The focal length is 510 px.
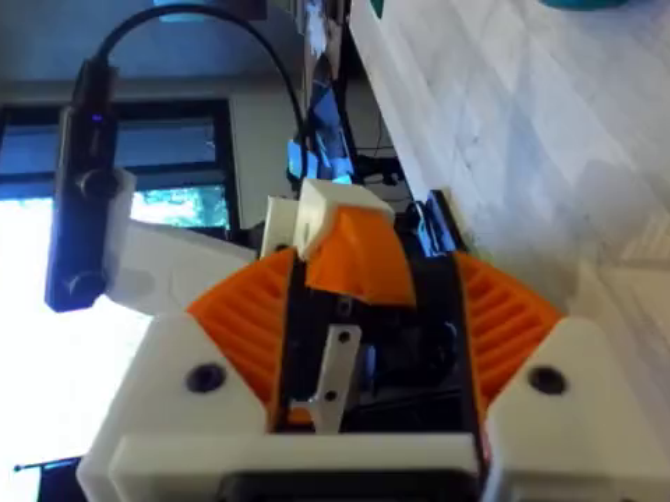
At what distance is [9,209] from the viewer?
2.89 metres

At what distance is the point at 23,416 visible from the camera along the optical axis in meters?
2.53

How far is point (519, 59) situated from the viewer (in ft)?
1.15

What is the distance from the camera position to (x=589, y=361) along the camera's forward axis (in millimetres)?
115

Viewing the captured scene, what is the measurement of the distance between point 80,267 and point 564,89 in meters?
0.32

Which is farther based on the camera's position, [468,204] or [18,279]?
[18,279]

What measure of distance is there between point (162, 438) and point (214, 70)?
367.0cm

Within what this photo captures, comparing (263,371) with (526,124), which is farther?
(526,124)

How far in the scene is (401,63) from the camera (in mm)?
612

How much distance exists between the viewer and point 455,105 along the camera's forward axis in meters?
0.47

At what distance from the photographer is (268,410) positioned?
11.1 centimetres

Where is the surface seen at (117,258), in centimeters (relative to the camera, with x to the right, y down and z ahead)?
(-13.8, 0.5, 33.4)

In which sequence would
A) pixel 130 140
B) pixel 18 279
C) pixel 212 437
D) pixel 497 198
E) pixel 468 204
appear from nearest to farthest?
1. pixel 212 437
2. pixel 497 198
3. pixel 468 204
4. pixel 18 279
5. pixel 130 140

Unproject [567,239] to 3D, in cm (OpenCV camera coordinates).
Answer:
(14.9, -0.8, 31.8)

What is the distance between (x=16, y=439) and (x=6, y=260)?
0.93 meters

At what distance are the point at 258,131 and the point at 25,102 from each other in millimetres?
1402

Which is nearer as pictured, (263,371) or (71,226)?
(263,371)

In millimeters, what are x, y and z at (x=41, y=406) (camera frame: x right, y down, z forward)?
(-1414, 752, 2561)

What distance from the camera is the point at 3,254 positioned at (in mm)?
2807

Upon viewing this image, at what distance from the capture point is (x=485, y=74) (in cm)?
40.5

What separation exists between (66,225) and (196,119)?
11.297 ft

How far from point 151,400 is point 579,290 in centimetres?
27.5

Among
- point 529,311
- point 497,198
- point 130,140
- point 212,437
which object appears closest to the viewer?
point 212,437
